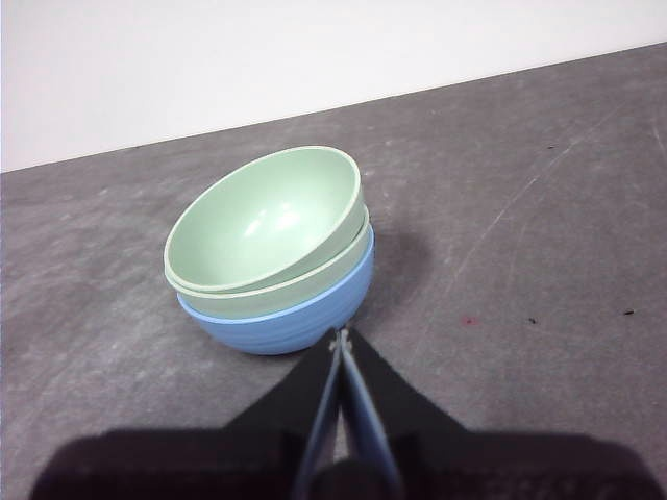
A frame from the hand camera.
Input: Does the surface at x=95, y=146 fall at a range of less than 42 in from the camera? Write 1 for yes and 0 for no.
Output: 1
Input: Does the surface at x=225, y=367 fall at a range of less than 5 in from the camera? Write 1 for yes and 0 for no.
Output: 0
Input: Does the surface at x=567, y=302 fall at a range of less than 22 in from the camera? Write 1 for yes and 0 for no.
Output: 1
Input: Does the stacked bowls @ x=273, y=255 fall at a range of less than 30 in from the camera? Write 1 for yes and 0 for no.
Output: 1
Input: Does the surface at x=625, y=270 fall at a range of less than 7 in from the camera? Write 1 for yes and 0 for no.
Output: 0
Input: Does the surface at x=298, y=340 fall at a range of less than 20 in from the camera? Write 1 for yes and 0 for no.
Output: 1
